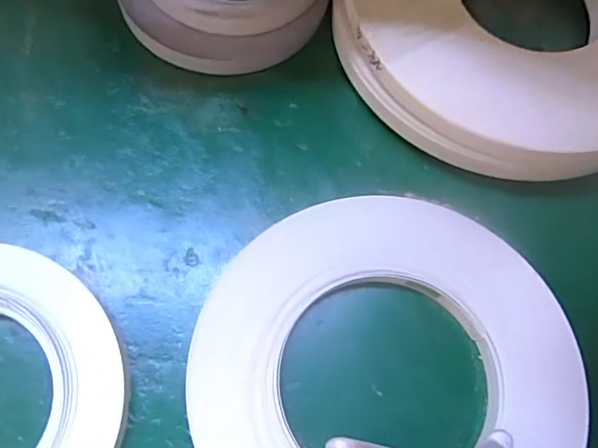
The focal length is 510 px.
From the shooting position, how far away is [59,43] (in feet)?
1.860

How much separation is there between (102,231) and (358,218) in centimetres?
25.4

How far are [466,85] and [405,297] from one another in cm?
20.8

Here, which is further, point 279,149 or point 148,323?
point 279,149

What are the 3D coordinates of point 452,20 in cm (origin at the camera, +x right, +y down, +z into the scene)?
(15.0, -19.8, 54.5)

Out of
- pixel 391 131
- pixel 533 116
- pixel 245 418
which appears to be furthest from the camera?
pixel 391 131

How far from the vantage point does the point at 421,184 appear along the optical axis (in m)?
0.546

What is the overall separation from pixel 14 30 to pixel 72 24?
0.206ft

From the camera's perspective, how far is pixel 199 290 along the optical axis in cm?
48.6

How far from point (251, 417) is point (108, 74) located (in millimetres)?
391

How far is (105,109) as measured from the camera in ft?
1.799

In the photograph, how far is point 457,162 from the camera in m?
0.537

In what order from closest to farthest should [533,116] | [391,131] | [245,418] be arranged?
[245,418] < [533,116] < [391,131]

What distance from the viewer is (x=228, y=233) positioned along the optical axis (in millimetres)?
511

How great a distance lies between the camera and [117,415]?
42.7cm

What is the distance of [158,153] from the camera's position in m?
0.538

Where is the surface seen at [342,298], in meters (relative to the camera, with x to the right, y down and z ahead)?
(0.041, 0.074, 0.495)

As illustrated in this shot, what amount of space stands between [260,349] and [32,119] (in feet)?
1.123

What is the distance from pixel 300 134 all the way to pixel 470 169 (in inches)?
6.96

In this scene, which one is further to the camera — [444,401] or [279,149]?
[279,149]

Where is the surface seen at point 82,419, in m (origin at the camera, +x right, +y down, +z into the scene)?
(-0.188, 0.170, 0.417)

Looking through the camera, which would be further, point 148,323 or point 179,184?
point 179,184

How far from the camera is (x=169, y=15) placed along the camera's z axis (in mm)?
547
